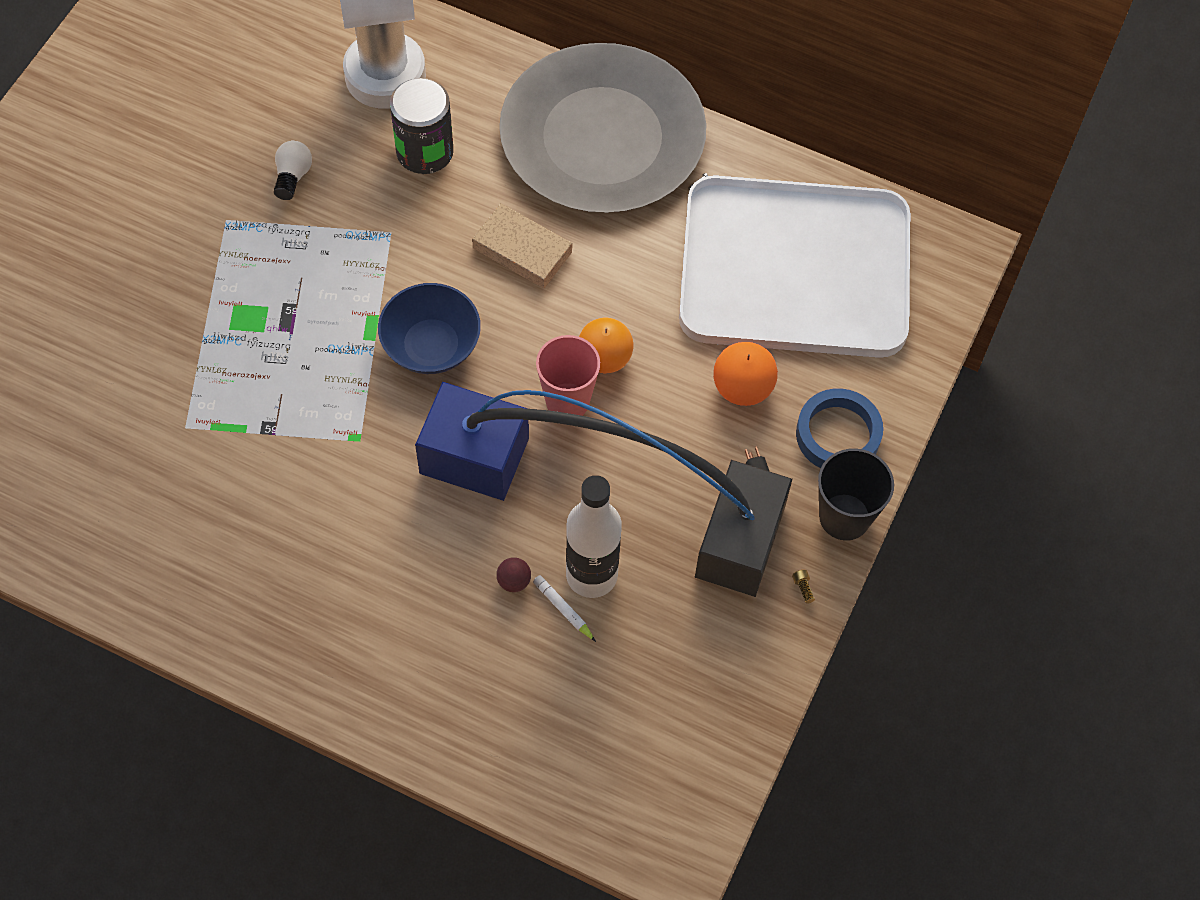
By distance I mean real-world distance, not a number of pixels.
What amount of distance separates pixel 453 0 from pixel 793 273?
3.050ft

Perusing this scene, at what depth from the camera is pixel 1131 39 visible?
138.48 inches

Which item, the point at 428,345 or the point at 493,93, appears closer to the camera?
the point at 428,345

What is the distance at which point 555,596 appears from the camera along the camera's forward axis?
7.018 feet

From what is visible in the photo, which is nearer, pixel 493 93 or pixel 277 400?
pixel 277 400

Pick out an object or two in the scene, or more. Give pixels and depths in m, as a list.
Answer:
- marker [562, 606]: 2.134 m
- ball [513, 574]: 2.122 m

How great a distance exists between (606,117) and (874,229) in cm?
37.9

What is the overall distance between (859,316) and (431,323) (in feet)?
1.735

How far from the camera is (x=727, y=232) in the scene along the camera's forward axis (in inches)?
93.51

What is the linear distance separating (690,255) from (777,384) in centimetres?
20.8

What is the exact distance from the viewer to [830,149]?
2.862 m

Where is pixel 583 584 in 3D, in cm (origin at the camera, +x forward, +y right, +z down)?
(212.1, -1.9, 15.2)

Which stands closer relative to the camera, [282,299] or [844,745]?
[282,299]

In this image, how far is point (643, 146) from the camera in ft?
7.973

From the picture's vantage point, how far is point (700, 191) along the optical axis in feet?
7.881

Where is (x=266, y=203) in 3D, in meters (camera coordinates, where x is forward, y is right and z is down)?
(2.384, -0.424, -0.313)

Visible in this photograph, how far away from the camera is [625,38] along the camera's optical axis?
9.387 ft

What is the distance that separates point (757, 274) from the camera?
2.348 meters
